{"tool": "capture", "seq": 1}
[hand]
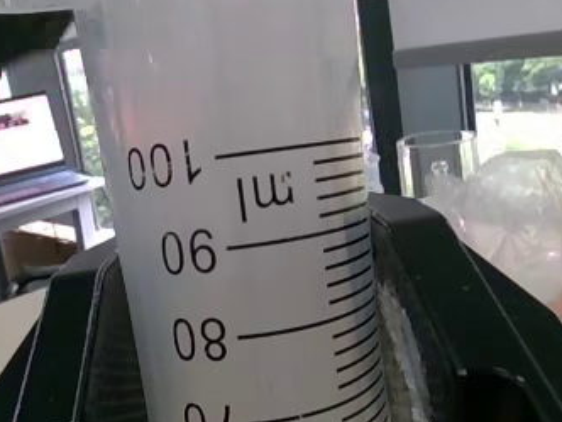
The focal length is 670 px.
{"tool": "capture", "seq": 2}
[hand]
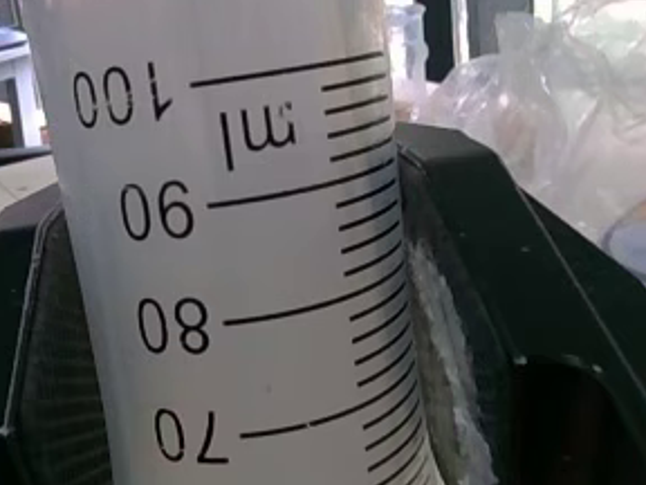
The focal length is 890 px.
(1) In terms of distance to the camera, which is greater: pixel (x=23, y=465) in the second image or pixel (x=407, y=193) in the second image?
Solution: Comparing pixel (x=407, y=193) in the second image and pixel (x=23, y=465) in the second image, the more distant object is pixel (x=407, y=193) in the second image.
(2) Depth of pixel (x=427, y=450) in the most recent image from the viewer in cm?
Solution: Looking through the camera, pixel (x=427, y=450) in the most recent image is about 9.2 cm away.
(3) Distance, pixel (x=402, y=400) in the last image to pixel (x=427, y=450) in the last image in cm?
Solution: As the crow flies, pixel (x=402, y=400) in the last image to pixel (x=427, y=450) in the last image is 0.8 cm.
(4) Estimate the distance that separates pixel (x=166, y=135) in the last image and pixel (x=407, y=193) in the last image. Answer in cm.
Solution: The distance of pixel (x=166, y=135) in the last image from pixel (x=407, y=193) in the last image is about 2.4 cm.
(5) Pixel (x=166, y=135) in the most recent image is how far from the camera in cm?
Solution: The camera depth at pixel (x=166, y=135) in the most recent image is 7.1 cm.
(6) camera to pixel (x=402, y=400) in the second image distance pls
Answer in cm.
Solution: The distance between the lens and pixel (x=402, y=400) in the second image is 8.7 cm.
